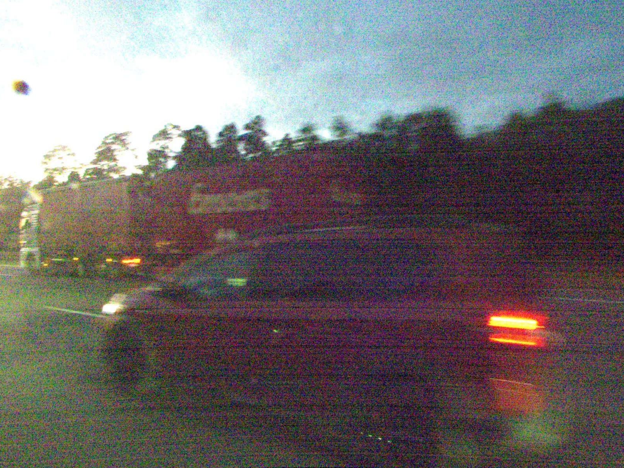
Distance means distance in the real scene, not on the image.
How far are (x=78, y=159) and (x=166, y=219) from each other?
236ft

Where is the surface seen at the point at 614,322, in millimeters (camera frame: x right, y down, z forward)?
(5935, 1673, 7491)

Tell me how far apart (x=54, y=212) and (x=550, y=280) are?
20955 mm

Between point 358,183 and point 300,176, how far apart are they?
5.61 feet

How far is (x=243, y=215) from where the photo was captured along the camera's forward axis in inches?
466

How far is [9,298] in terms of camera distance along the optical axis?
34.0ft

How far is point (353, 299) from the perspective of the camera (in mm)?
2573

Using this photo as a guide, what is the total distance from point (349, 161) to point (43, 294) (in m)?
9.60

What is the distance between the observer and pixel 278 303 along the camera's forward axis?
10.1 ft

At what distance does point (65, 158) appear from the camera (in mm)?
72427

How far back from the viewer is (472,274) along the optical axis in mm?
2236

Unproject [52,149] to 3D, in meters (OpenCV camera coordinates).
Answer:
(-49.38, -15.44, 72.89)

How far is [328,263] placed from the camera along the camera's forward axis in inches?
113

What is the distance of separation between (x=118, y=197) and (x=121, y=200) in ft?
0.83

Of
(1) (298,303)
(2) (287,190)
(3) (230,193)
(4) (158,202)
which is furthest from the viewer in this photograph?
(4) (158,202)

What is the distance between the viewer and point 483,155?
33605 millimetres

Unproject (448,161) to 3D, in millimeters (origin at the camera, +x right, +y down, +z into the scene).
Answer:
(12235, -6207, 34429)

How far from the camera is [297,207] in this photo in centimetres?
1076

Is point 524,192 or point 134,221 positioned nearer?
point 134,221

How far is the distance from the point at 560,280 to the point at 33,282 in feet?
57.8

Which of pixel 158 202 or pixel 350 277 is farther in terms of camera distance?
pixel 158 202

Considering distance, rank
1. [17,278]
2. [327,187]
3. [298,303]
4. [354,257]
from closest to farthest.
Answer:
[354,257] < [298,303] < [327,187] < [17,278]

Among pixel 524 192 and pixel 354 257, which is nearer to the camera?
pixel 354 257
